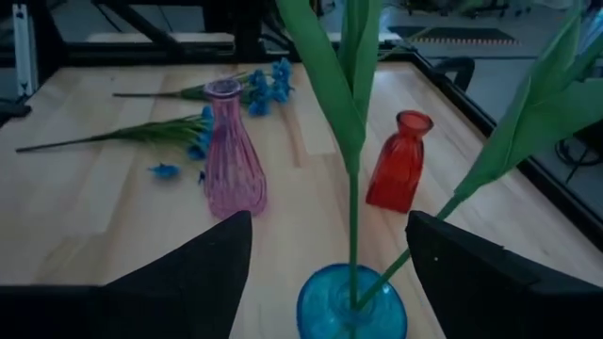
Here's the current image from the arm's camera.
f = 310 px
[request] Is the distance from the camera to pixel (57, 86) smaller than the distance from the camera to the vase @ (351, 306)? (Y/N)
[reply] N.
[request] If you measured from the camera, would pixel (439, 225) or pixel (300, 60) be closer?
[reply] pixel (439, 225)
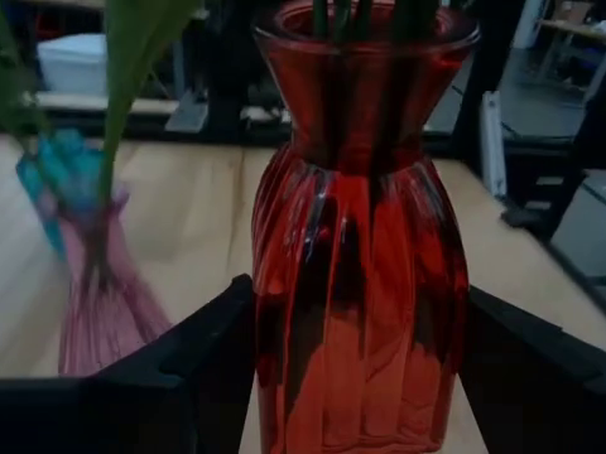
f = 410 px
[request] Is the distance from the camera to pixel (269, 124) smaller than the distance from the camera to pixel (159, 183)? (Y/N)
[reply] N.
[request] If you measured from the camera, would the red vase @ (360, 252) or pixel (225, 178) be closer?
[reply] red vase @ (360, 252)
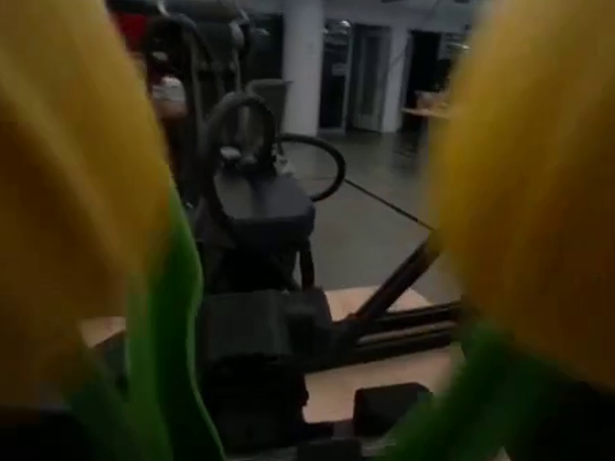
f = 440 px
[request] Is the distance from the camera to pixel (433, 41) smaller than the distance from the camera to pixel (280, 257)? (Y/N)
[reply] N.
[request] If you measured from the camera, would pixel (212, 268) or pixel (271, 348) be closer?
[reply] pixel (271, 348)
